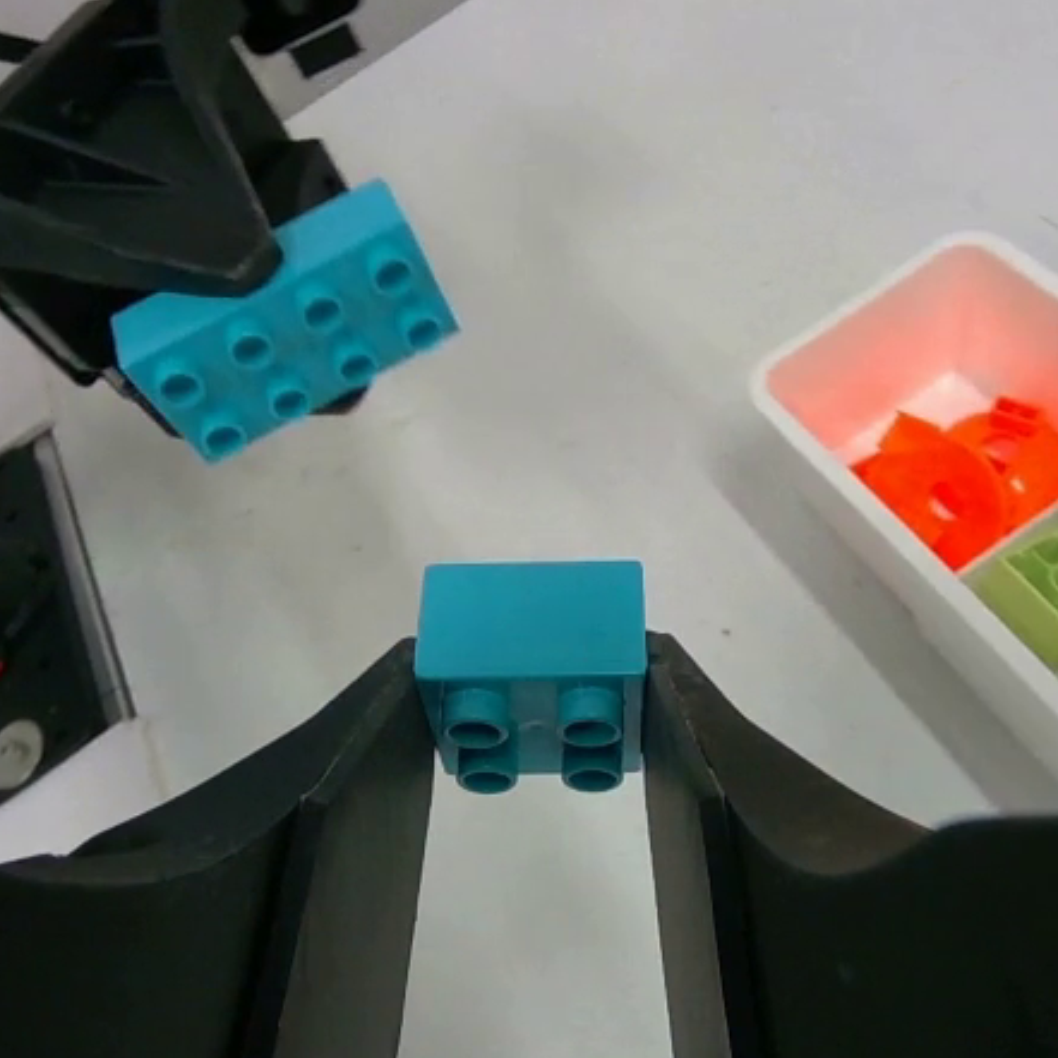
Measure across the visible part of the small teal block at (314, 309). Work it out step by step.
True span: about 6.1 cm
Endpoints: (149, 397), (421, 253)
Span in pixels = sqrt((421 - 149)^2 + (397 - 253)^2) = 308 px
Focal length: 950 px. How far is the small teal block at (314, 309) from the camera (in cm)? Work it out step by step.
Depth = focal length * true span / span in pixels = 950 * 6.1 / 308 = 18.8 cm
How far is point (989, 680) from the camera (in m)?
0.268
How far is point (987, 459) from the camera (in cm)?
30.8
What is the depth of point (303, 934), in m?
0.073
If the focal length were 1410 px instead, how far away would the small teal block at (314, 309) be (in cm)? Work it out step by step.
Depth = focal length * true span / span in pixels = 1410 * 6.1 / 308 = 27.9 cm
